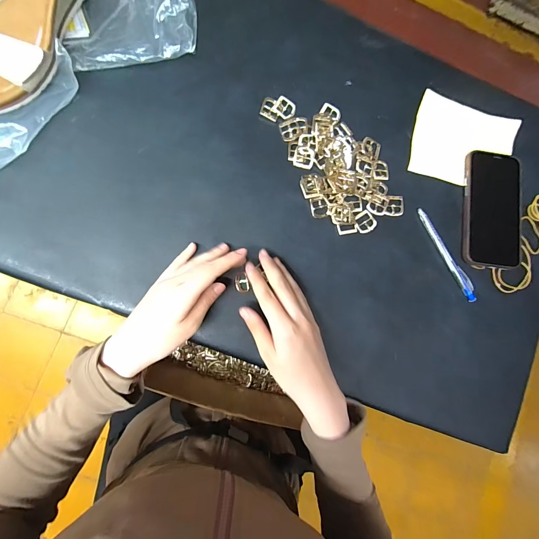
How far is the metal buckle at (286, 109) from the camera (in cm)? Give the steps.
Edge pixels: (283, 95), (283, 120)
Physical span parallel to the image plane ≈ 3.2 cm
Span in pixels = 120 - 95 = 25 px
Focal length ≈ 300 px
Depth = focal length × physical span / span in pixels = 300 × 3.2 / 25 = 38.4 cm
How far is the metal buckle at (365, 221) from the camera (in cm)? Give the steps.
Edge pixels: (358, 214), (371, 231)
Physical span parallel to the image plane ≈ 2.9 cm
Span in pixels = √((371 - 358)² + (231 - 214)²) = 21 px
Depth = focal length × physical span / span in pixels = 300 × 2.9 / 21 = 41.4 cm
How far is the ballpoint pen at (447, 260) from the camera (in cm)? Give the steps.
Edge pixels: (418, 208), (475, 301)
Physical span parallel to the image plane ≈ 14.6 cm
Span in pixels = √((475 - 418)² + (301 - 208)²) = 109 px
Depth = focal length × physical span / span in pixels = 300 × 14.6 / 109 = 40.2 cm
